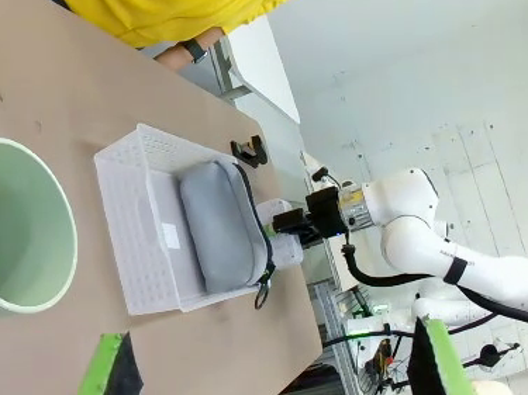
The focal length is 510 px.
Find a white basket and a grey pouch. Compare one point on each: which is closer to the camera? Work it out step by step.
White basket: pixel (140, 167), depth ≈ 54.6 cm
Grey pouch: pixel (233, 246), depth ≈ 68.3 cm
Comparison: 54.6 < 68.3
Closer to the camera: white basket
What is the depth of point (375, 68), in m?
3.659
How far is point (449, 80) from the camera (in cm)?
344.6
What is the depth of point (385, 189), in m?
0.926
